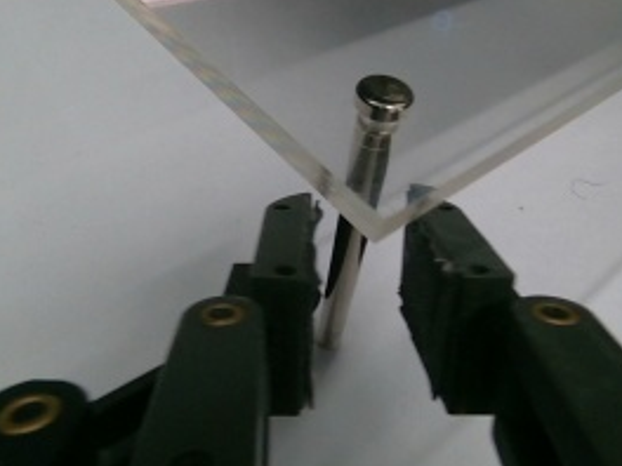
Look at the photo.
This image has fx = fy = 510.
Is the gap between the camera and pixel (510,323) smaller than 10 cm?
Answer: yes
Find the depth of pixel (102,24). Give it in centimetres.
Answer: 16 cm
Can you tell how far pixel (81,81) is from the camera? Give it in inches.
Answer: 6 in
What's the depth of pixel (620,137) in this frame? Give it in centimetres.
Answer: 19 cm
